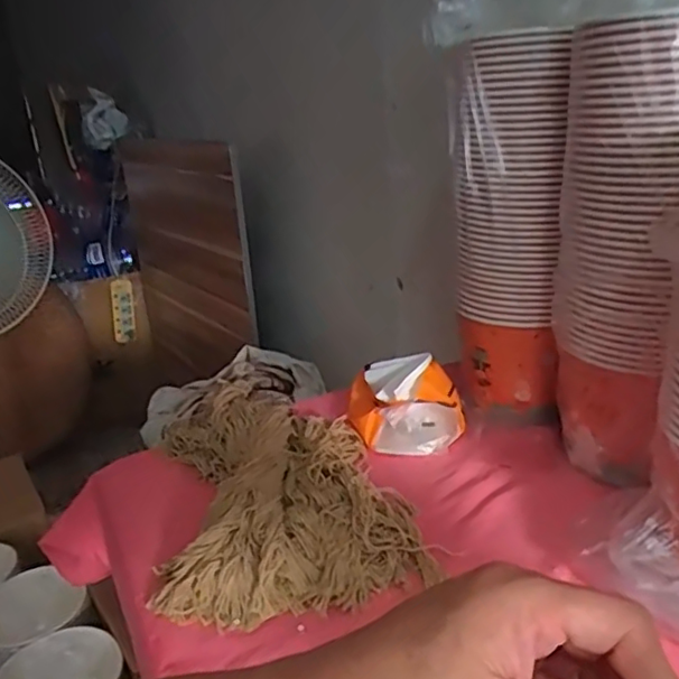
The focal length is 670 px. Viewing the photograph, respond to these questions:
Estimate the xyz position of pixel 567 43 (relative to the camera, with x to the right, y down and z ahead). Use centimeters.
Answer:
(21.2, -27.6, 62.1)

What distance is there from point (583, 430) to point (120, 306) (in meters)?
2.018

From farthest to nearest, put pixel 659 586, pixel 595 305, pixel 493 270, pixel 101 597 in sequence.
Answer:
pixel 101 597, pixel 493 270, pixel 595 305, pixel 659 586

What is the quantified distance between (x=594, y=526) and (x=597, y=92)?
0.383 meters

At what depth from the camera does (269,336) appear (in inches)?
67.03

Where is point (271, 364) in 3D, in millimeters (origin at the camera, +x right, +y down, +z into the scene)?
(-143, 53, 1406)

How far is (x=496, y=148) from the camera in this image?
2.295ft

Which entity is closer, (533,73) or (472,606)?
(472,606)

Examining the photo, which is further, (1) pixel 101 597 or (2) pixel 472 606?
(1) pixel 101 597

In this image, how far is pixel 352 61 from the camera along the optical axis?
1192 mm

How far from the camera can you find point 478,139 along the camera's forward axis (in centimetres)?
70.8

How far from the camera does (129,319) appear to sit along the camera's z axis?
244.8cm

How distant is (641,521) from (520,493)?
143mm

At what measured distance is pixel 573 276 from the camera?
25.73 inches

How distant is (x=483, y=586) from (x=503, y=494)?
443mm

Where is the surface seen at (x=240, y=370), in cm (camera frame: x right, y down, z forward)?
(-20.6, 6.4, 138.4)

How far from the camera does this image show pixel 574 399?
686mm

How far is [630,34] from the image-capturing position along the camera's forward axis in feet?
1.766

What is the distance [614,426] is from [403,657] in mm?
483

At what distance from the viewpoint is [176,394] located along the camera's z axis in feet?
4.772

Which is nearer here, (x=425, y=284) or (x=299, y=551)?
(x=299, y=551)

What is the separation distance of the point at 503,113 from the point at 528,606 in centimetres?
56.6

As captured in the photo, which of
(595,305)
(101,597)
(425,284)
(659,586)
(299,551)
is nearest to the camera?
(659,586)
